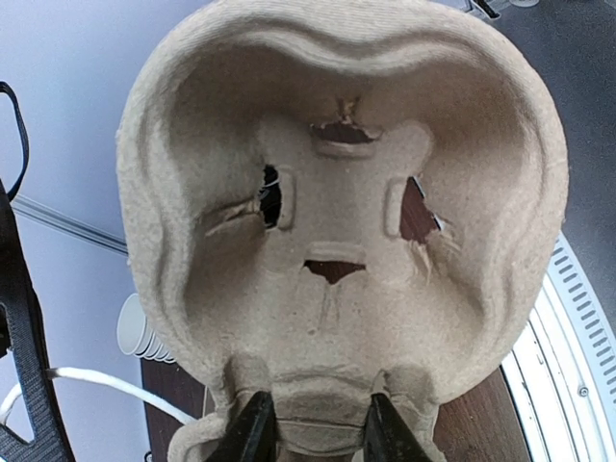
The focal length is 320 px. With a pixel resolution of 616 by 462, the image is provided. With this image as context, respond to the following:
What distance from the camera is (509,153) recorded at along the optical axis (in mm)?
61

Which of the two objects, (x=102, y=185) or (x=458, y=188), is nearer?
(x=458, y=188)

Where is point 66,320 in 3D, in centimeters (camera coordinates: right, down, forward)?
(-56.8, 18.2, 57.1)

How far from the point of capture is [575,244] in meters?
0.28

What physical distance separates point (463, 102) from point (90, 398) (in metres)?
0.80

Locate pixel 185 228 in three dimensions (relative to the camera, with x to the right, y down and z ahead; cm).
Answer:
(-2.8, -0.3, 6.4)

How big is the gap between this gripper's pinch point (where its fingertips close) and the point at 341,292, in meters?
0.04

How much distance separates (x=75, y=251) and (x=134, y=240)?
83.6 centimetres

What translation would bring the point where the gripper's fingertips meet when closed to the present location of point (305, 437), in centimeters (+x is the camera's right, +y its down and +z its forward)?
(-0.4, 0.6, -0.8)

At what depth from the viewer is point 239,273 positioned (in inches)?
3.68

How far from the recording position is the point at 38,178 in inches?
21.20

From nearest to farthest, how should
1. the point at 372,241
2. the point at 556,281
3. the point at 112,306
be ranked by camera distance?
the point at 372,241 < the point at 556,281 < the point at 112,306

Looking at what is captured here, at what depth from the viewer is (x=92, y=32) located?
0.36 meters

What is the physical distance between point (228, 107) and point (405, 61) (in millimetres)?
42

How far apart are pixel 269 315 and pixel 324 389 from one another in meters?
0.03

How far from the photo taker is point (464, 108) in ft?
0.22

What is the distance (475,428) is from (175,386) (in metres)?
0.54

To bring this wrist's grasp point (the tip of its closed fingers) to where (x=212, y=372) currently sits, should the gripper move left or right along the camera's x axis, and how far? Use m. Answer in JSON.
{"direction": "left", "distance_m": 0.029}

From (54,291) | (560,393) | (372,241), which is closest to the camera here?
(372,241)

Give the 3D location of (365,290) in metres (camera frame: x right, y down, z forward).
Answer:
(0.015, 0.015, 0.099)

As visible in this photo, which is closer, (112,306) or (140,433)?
(140,433)

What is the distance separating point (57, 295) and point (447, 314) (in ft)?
2.65

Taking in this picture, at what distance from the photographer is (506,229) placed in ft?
0.20

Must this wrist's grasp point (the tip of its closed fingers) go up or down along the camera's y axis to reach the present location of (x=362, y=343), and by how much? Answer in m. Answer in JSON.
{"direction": "up", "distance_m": 0.024}

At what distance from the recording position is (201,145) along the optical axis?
0.07m

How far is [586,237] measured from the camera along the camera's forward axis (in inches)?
10.75
